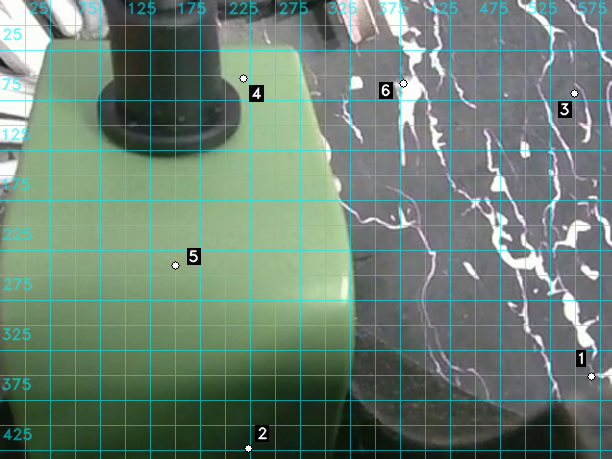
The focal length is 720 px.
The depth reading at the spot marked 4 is 3.8 inches.
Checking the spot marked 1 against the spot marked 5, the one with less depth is the spot marked 5.
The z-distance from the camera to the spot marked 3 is 13.6 inches.
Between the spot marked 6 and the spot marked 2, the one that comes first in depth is the spot marked 2.
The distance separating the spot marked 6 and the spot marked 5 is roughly 9.3 inches.
